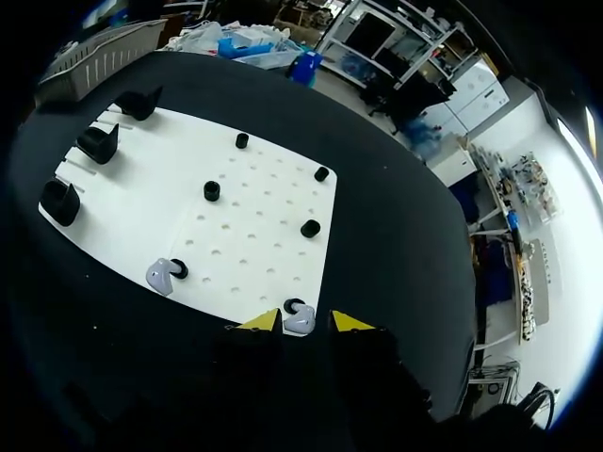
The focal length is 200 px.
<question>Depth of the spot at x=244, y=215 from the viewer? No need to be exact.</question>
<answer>I'd say 6 inches.</answer>
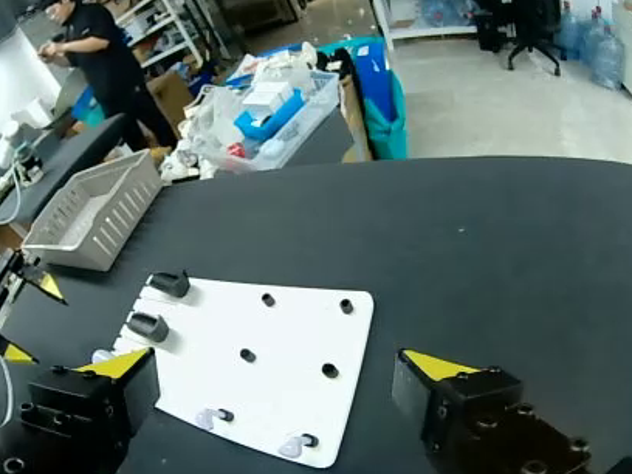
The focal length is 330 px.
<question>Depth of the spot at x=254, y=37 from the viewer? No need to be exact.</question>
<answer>I'd say 171 inches.</answer>
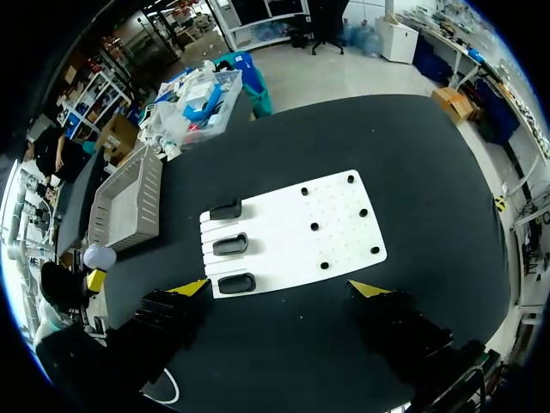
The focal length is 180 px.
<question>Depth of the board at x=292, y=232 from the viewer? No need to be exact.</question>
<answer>I'd say 11 inches.</answer>
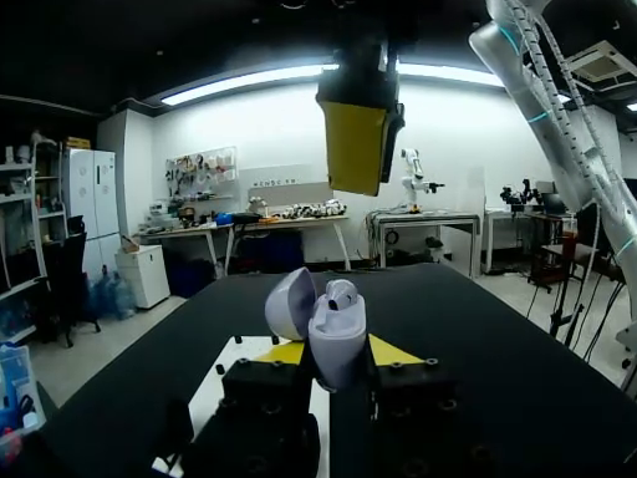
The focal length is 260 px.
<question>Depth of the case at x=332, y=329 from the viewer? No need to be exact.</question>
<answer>I'd say 4 inches.</answer>
